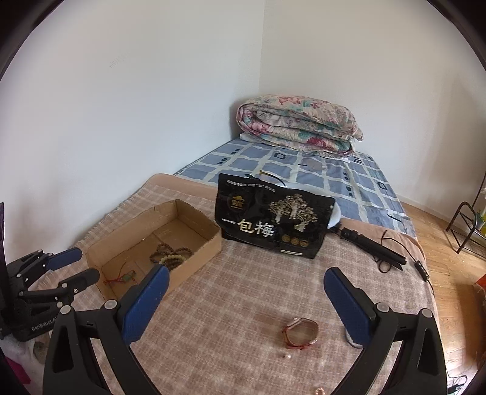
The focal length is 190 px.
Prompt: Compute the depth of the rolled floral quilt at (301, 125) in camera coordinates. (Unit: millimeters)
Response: 953 millimeters

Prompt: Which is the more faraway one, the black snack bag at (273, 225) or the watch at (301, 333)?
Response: The black snack bag

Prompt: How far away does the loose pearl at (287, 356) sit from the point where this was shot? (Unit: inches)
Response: 8.7 inches

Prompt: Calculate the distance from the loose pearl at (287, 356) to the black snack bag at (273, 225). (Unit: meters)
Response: 0.255 meters

